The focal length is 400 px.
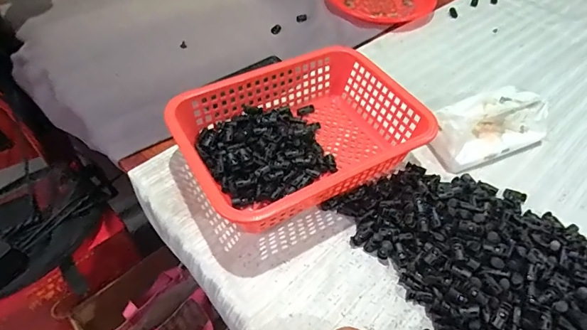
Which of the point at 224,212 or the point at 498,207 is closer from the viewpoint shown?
the point at 224,212

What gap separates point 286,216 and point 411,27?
1.668ft

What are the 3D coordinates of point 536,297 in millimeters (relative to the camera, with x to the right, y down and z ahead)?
(240, 131, 395)

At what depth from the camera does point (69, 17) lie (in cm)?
72.0

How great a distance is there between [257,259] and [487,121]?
369mm

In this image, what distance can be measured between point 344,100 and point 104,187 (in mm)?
470

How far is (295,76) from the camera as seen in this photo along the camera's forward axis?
57.7 cm

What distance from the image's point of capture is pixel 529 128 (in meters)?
0.575

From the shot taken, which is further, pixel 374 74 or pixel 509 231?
pixel 374 74

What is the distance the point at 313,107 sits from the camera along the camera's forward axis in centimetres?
61.0

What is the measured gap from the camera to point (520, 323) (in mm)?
382

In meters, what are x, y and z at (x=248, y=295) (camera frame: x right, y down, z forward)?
(-0.048, 0.139, 0.426)

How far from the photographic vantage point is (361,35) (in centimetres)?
74.5

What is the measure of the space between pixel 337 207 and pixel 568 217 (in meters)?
0.292

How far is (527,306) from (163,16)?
2.367ft

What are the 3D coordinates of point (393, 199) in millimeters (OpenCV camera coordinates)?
(121, 42, 486)

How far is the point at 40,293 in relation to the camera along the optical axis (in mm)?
655

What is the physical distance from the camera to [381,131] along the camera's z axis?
0.570 m

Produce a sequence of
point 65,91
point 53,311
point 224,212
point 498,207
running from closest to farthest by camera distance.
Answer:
1. point 224,212
2. point 498,207
3. point 65,91
4. point 53,311

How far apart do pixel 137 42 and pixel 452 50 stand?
561mm

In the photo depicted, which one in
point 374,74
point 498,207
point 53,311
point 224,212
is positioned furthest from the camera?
point 53,311

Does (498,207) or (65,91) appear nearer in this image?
(498,207)

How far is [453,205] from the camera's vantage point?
469 mm
